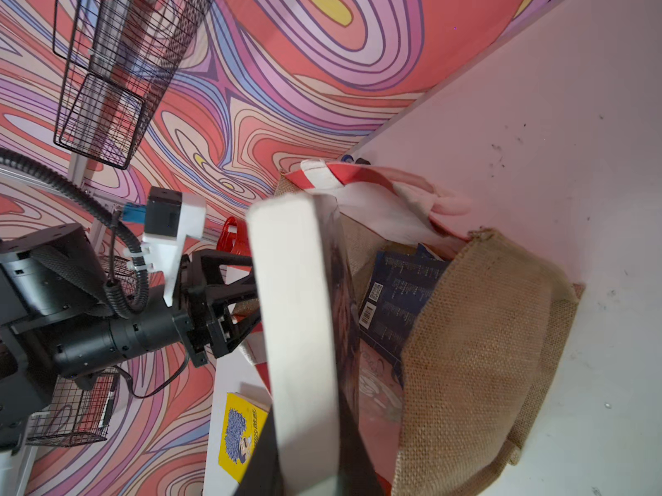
camera range to the spot at pixel <111, 395> - 0.57 m
the spot at pixel <316, 109>–the spot at pixel <582, 333> distance - 0.53 m
the spot at pixel <575, 311> compared to the spot at pixel <589, 75>, nearer - The spot at pixel <575, 311>
proximity winner the spot at pixel <28, 318> vs the spot at pixel <332, 122> - The spot at pixel <28, 318>
measured depth of the spot at pixel <316, 109> - 0.58 m
measured depth of the spot at pixel <582, 333> - 0.30 m
the spot at pixel <332, 122> distance from the spot at pixel <575, 311> - 0.51 m
the spot at pixel <28, 318> distance from the spot at pixel <111, 395> - 0.49 m
